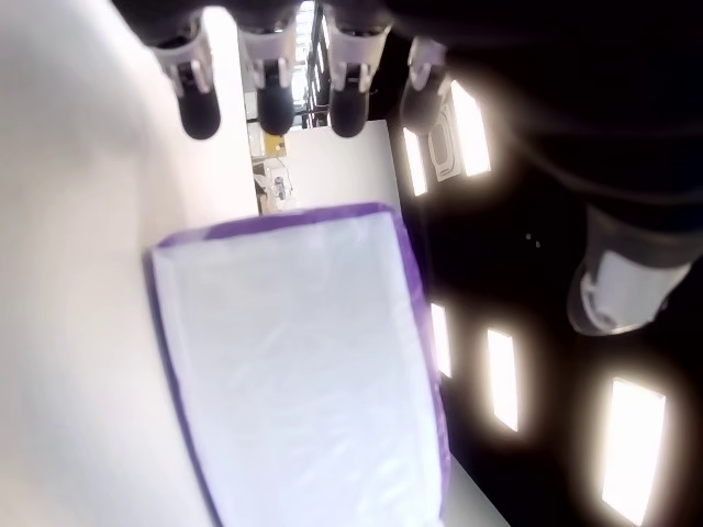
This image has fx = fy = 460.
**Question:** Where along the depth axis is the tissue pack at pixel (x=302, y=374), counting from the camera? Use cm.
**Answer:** 11.2 cm, roughly.

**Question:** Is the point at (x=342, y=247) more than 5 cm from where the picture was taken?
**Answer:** yes

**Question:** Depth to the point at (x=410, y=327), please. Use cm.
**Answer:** It's 11.5 cm away.

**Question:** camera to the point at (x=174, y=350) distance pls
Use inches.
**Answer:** The point at (x=174, y=350) sits about 4.2 in away.

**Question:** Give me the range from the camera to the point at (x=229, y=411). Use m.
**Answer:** Depth: 0.110 m.

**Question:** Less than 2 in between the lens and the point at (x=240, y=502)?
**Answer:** no

